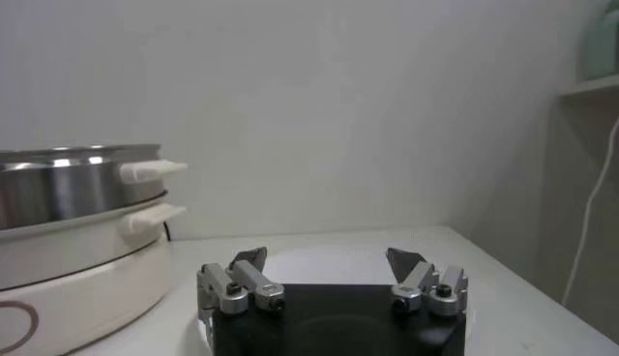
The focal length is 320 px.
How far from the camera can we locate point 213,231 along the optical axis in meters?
0.73

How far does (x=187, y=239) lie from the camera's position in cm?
74.0

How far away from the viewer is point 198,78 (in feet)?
2.25

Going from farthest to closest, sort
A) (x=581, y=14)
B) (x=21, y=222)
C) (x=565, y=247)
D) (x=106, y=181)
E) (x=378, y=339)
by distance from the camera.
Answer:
(x=565, y=247), (x=581, y=14), (x=106, y=181), (x=21, y=222), (x=378, y=339)

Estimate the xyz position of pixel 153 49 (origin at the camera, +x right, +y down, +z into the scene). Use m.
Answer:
(-0.347, -0.281, 0.683)

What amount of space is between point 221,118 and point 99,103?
11.08 inches

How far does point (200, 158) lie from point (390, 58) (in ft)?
1.52

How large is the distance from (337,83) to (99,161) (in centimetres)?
47.1

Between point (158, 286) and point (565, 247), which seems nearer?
point (158, 286)

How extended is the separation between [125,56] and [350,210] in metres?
0.60

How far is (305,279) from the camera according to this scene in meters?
0.48

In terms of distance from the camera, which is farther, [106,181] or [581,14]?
[581,14]

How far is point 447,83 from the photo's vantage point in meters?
0.66

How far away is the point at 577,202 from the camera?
68.4 cm

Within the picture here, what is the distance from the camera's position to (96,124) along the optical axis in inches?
28.10

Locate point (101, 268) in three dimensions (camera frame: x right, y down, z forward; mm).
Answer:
(-239, 100, 354)

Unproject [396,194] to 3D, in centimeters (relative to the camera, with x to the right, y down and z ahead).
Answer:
(18.4, 3.4, 70.2)

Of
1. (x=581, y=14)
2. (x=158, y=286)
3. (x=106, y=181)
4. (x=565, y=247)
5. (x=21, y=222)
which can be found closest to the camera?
(x=21, y=222)

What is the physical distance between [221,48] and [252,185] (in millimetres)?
301

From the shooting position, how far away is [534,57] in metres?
0.65

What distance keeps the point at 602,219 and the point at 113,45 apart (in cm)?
110.3

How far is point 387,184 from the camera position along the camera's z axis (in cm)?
69.9

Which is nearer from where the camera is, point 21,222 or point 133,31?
point 21,222
